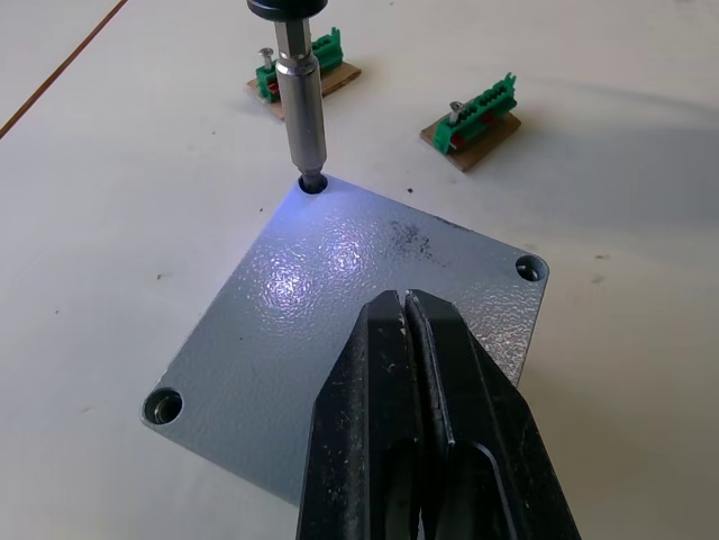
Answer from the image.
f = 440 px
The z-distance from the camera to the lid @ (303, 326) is 10 cm.
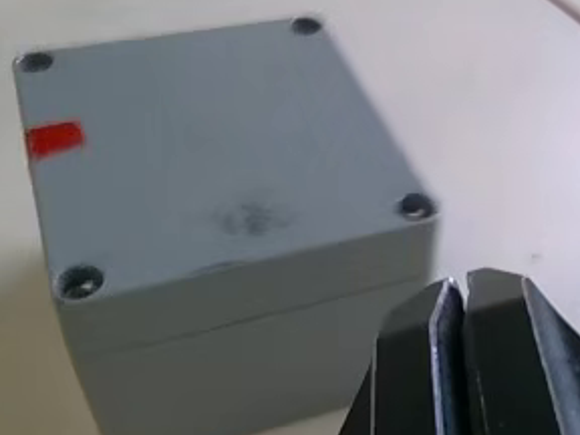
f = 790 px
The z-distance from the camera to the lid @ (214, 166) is 15 cm.
